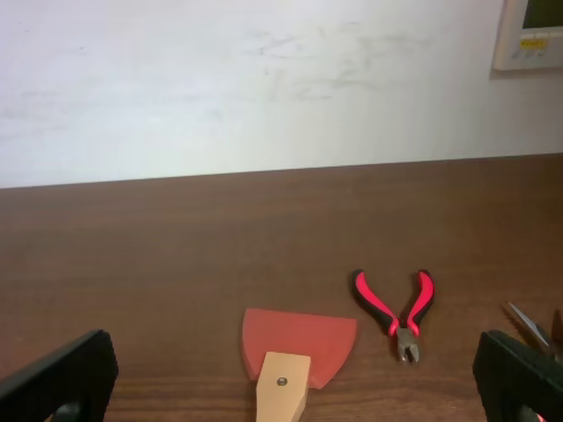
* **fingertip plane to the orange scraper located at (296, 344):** 16 cm
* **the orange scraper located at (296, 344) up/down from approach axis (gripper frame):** 15 cm down
